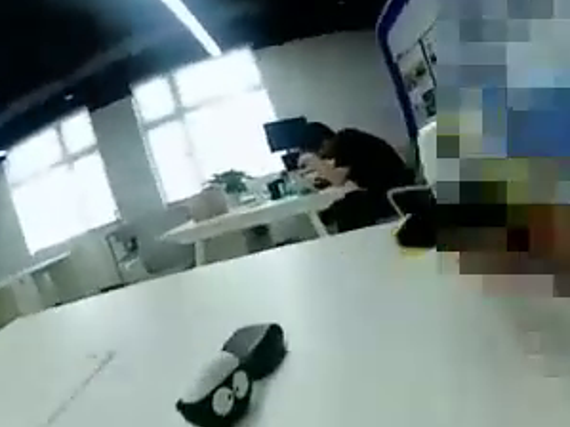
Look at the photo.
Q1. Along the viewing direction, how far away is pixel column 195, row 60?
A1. 16.0 feet

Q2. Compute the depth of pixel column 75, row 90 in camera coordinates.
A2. 14.3 feet

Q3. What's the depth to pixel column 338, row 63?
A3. 16.1 feet

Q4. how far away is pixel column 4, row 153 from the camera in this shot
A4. 15.9 feet

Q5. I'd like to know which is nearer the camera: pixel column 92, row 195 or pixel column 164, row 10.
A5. Pixel column 164, row 10

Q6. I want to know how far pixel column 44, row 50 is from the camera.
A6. 10.2 feet

